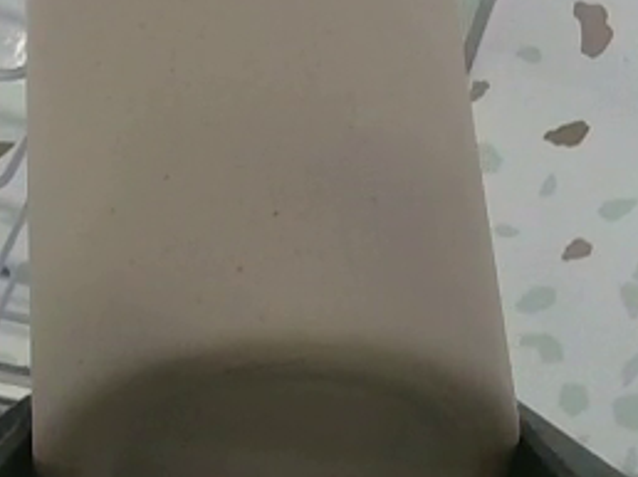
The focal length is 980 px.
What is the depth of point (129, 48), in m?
0.123
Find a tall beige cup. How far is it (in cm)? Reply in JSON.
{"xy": [273, 384], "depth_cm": 11.0}
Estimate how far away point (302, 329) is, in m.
0.108
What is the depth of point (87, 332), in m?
0.115
